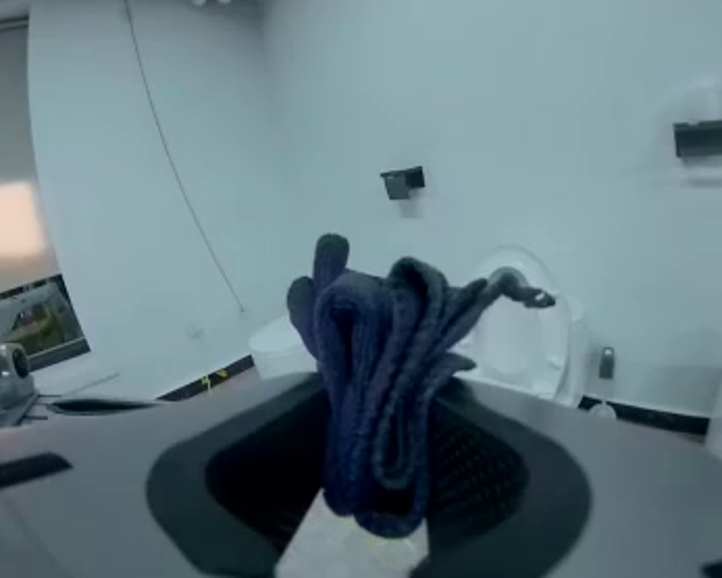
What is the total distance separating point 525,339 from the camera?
89.9 cm

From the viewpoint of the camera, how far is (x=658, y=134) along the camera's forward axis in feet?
2.065

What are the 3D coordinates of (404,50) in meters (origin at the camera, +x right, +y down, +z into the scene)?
(0.190, -1.026, 1.106)

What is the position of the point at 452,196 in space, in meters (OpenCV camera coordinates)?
(0.392, -0.385, 1.259)

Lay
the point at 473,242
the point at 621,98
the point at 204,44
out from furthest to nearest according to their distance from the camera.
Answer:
the point at 204,44 → the point at 473,242 → the point at 621,98

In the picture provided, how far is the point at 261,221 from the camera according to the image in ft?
6.787

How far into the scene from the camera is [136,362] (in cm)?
171.3

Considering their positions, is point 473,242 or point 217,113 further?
point 217,113

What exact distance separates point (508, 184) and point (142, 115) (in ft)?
6.634

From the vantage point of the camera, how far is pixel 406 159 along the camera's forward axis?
135.1 centimetres

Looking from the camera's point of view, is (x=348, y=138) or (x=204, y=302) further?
(x=204, y=302)

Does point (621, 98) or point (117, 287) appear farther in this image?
point (117, 287)

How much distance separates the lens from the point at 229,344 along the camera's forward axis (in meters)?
2.067

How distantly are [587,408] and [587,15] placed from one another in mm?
1434

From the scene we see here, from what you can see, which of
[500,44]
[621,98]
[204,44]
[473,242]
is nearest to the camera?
[621,98]

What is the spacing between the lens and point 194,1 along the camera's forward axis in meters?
1.401

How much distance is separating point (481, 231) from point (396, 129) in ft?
2.023

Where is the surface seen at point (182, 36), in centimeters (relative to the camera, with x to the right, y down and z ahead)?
(-120.6, -157.6, 146.4)

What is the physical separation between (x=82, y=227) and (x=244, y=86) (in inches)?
54.11

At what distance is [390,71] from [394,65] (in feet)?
0.120

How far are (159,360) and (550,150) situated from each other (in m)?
2.292

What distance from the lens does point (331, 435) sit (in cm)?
10.6

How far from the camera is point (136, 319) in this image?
5.524 ft
